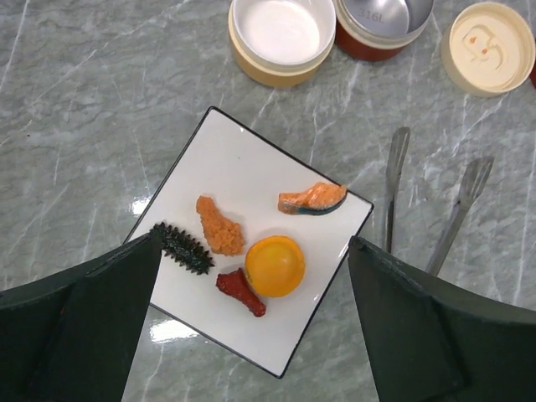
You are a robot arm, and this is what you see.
How much jaw opening does the orange ball located at [274, 265] require, in mm? Just the number.
63
The white square plate located at [243, 159] is how far from the camera, in mm? Just the number.
366
Checking: how far is the open cream round tub located at [282, 33] from my camera right now, in mm? Just the number.
379
Distance of the dark red steel-lined tub located at [368, 48] from the lens, in mm? Just the number.
371
